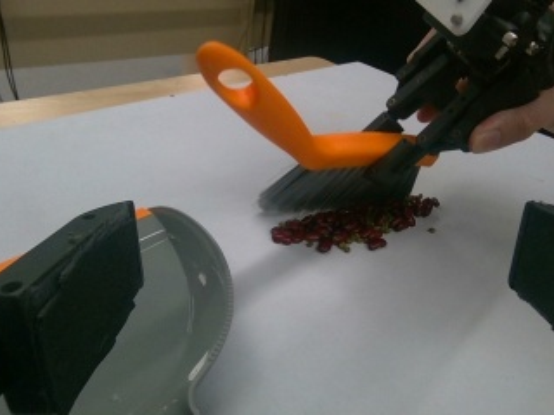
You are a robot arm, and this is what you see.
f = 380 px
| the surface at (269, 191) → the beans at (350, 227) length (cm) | 7 |
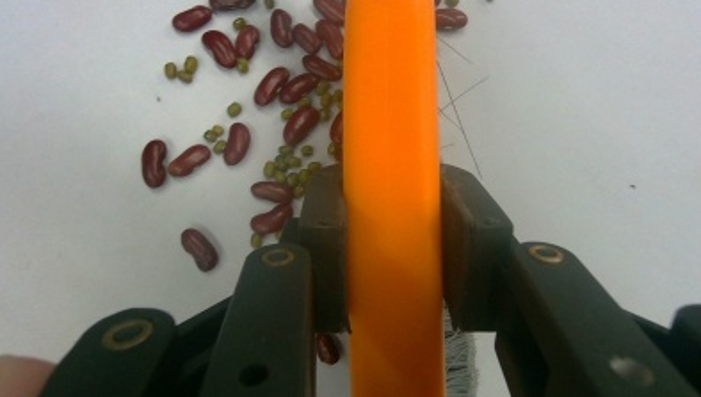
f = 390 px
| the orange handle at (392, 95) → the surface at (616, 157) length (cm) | 14 |
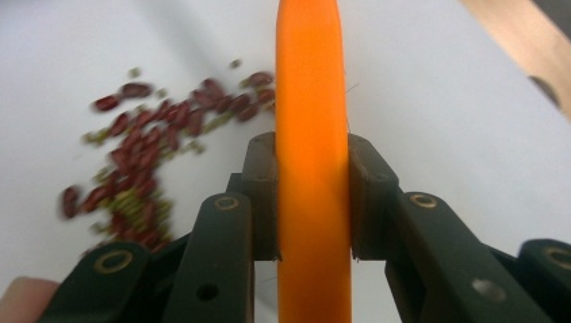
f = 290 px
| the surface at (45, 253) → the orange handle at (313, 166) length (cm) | 15 |
